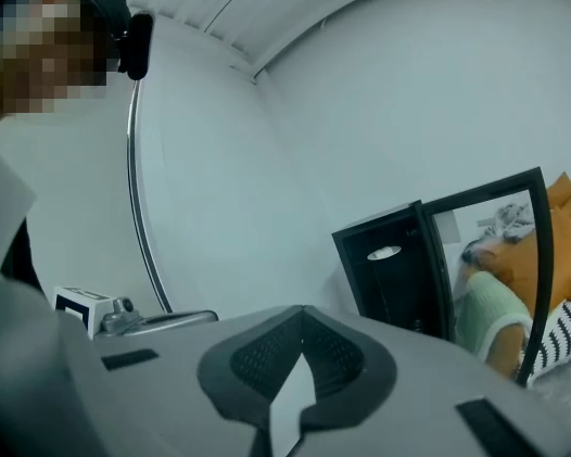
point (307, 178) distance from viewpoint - 130 cm
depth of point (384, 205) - 97 cm
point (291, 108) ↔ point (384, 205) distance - 118 cm
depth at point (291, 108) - 130 cm
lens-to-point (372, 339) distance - 6 cm
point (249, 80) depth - 135 cm
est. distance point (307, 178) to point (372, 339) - 134 cm
